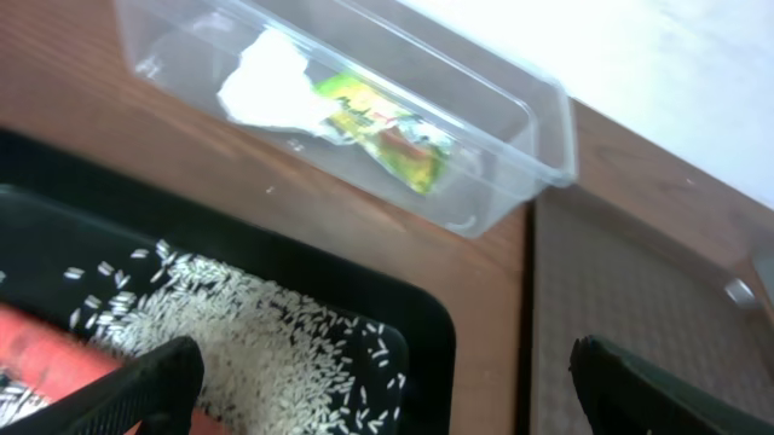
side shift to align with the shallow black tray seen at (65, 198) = Left 7 inches
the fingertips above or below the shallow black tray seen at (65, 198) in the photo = Below
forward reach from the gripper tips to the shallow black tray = 5 inches
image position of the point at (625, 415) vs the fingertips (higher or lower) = Lower
